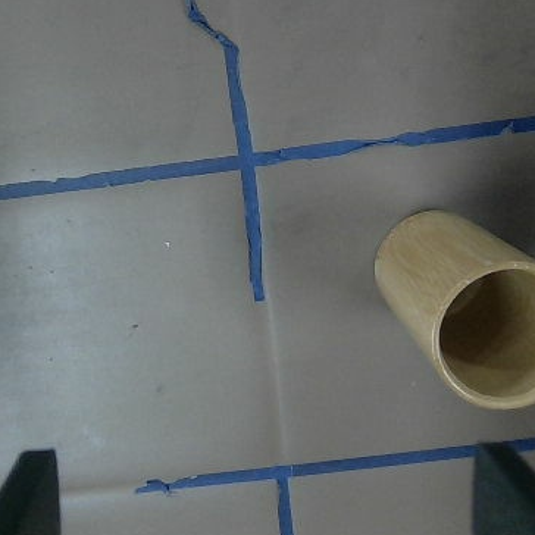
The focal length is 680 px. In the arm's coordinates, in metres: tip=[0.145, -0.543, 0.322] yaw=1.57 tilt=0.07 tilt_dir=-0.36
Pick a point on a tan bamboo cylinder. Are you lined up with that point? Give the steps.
Tan bamboo cylinder: at (487, 319)
Where the gripper would land: (241, 229)
Gap right in the image ≈ 0.160 m
Gap up in the image ≈ -0.057 m
Image right, in the arm's axes = (cos(yaw), sin(yaw)) = (cos(1.57), sin(1.57)) = (0.001, 1.000)
Image up, in the arm's axes = (-sin(yaw), cos(yaw)) = (-1.000, 0.001)
Move = gap right × image right + gap up × image up = 0.160 × (0.001, 1.000) + (-0.057) × (-1.000, 0.001) = (0.057, 0.160) m
Goal = tip + move = (0.145, -0.543) + (0.057, 0.160) = (0.202, -0.383) m
Length of the move = √(0.057² + 0.160²) = 0.170 m
Lined up (within 0.02 m)? 0.170 ≥ 0.02, so no
